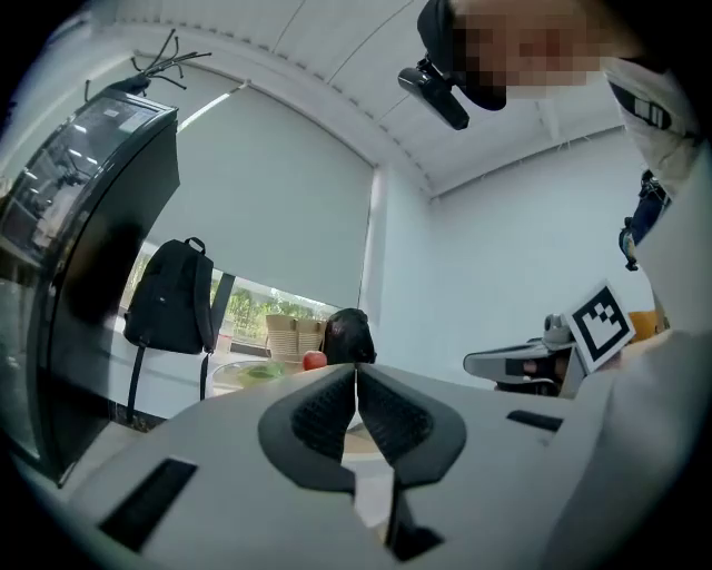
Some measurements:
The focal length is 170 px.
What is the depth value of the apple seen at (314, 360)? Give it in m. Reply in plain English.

The camera sees the apple seen at (314, 360) at a depth of 0.50 metres.

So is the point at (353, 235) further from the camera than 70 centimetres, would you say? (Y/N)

Y

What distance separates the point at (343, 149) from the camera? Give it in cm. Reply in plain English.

The range from the camera to the point at (343, 149) is 163 centimetres.

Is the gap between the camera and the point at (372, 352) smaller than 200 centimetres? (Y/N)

Y

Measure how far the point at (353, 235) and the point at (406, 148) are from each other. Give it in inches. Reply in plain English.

As the crow flies, the point at (353, 235) to the point at (406, 148) is 68 inches.

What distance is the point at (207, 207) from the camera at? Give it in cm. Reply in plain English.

From where the picture was taken, the point at (207, 207) is about 75 centimetres away.

